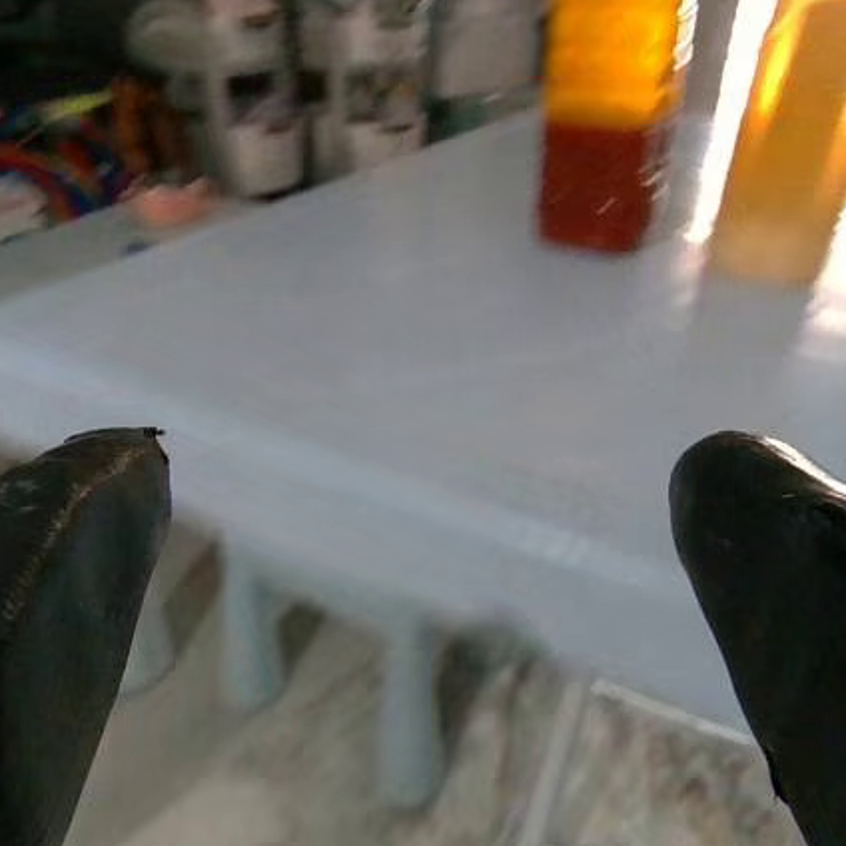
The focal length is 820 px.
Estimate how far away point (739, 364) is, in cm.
30.3
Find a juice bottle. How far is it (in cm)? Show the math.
Location: (609, 88)
Opposite edges: (543, 91), (667, 102)
Span in the image = √((667 − 543)² + (102 − 91)²) = 124 px
True span ≈ 5.7 cm
Distance = focal length × true span ÷ span in the image = 820 × 5.7 ÷ 124 = 37.7 cm
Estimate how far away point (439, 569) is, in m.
0.220
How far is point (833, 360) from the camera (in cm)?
30.4
